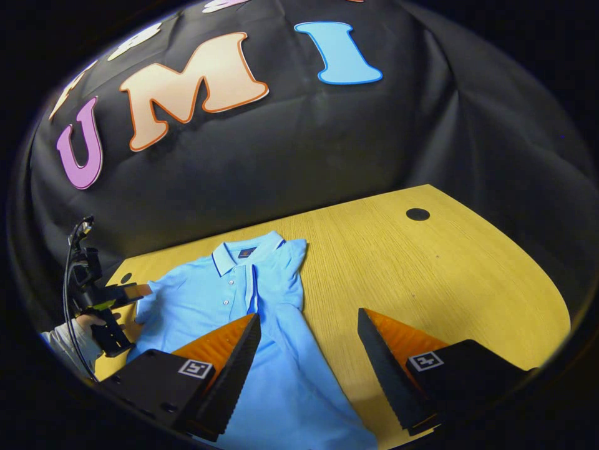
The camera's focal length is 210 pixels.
Give me the depth of pixel <376, 166>. In cm, please. Number only.

47.6

the camera and pixel <319, 120> more than 20 cm apart? Write 1 for yes and 0 for no.

1

Pixel <244, 239> nearer to the lens than pixel <448, 319>? Write 1 for yes and 0 for no.

0

distance from camera to pixel <355, 318>, in cm? Number only.

22.7

